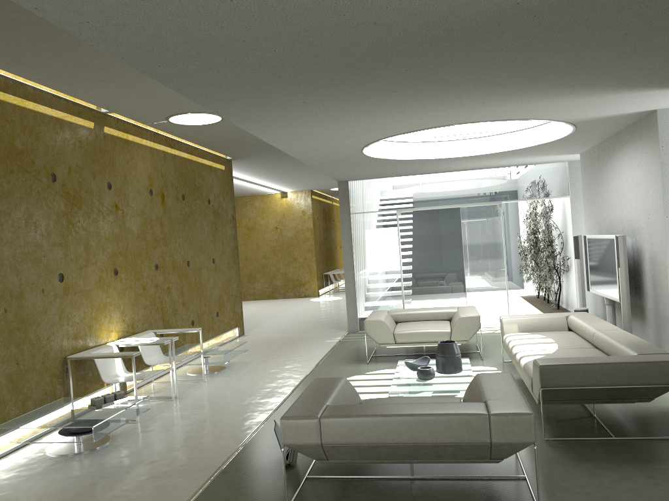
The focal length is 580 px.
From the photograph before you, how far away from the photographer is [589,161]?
8.31 metres

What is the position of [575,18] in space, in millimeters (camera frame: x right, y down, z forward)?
(1281, -1236, 3082)

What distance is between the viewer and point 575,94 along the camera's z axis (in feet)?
16.0

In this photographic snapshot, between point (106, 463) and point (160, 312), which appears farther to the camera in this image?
point (160, 312)

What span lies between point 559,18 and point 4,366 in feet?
16.2

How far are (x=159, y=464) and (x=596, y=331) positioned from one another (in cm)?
414

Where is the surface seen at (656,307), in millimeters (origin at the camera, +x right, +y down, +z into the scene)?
(3397, 602, 6105)

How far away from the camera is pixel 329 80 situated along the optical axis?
392 cm

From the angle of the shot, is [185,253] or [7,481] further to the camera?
[185,253]

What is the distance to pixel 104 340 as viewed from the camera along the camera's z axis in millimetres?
6420

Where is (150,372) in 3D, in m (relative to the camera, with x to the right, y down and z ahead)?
(-1.95, 1.29, 6.14)

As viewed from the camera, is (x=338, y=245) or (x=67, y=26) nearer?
(x=67, y=26)

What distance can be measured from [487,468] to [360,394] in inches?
89.4

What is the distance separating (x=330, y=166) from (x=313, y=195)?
9.90m

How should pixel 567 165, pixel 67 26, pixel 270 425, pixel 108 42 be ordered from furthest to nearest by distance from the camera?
1. pixel 567 165
2. pixel 270 425
3. pixel 108 42
4. pixel 67 26

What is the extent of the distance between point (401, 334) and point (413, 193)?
11.2ft

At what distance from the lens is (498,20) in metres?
3.03

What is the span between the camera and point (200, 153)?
31.1 ft

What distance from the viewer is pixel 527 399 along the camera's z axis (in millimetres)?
5461

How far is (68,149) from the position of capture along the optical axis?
19.8ft

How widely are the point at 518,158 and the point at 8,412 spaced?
7.41 m

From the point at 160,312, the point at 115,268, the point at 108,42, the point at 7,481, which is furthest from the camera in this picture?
the point at 160,312

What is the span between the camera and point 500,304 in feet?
32.4
